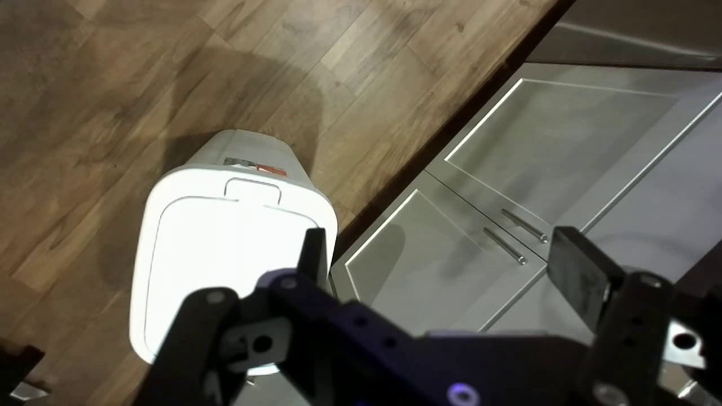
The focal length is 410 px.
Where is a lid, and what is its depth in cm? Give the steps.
Position in the image: (220, 260)
Endpoints: (133, 284), (300, 185)
Span in the image = sqrt((300 - 133)**2 + (284 - 185)**2) = 194 px
Physical span ~ 31.7 cm
Distance from the camera = focal length * physical span / span in the image = 410 * 31.7 / 194 = 67.0 cm
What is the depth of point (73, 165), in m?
1.124
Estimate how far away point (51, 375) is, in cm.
131.3
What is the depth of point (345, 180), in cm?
131.0
